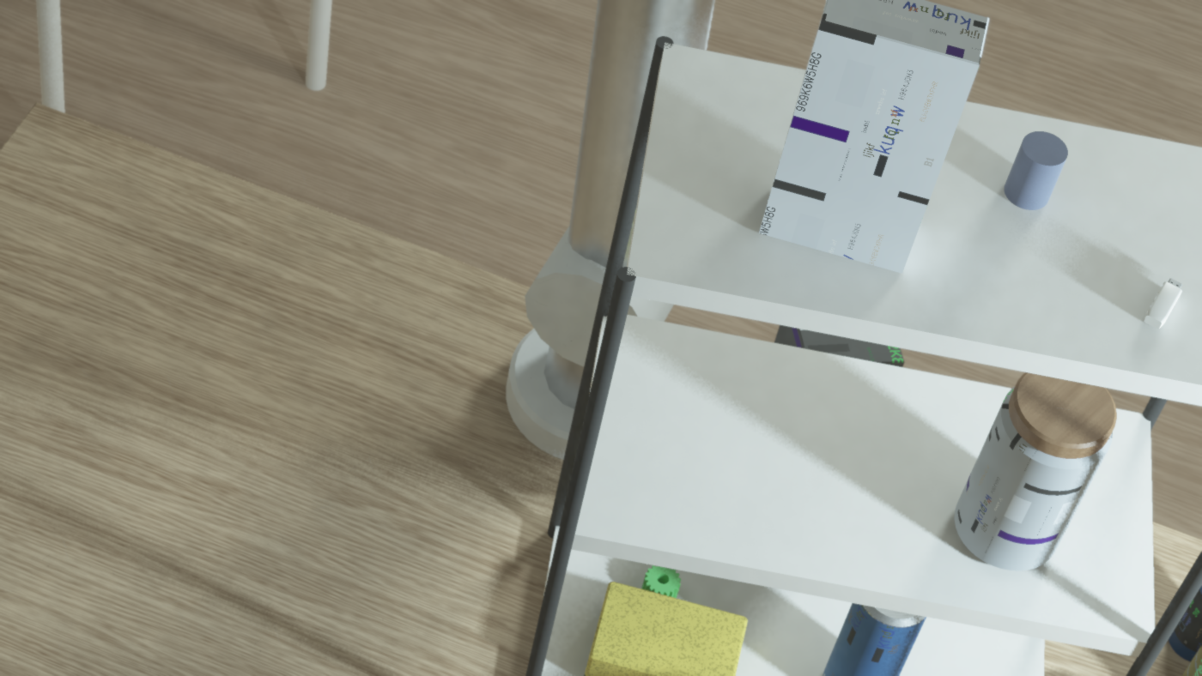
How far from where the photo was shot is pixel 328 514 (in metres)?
1.882

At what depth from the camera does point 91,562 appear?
182.4 cm

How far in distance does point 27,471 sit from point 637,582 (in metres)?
0.481

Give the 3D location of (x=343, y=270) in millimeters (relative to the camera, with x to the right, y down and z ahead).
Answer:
(-218, -57, 2037)

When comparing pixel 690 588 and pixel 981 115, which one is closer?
pixel 981 115

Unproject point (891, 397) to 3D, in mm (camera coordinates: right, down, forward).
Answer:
(202, 41, 1671)

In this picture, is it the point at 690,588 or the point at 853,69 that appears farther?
the point at 690,588

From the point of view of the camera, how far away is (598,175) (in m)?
1.733

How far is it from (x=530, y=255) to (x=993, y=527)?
169.2 centimetres

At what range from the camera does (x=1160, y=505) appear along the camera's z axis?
308.7cm

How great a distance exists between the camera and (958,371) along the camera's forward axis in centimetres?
318.0

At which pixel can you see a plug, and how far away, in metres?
[1163,304], 1.393 metres

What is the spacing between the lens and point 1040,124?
148.2cm

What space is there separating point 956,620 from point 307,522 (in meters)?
0.548

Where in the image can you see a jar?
(1035, 470)

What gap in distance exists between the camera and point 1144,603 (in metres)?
1.592

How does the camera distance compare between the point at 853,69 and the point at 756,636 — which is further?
the point at 756,636

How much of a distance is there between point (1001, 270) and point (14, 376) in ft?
2.874

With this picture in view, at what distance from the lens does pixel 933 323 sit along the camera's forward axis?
1369 millimetres
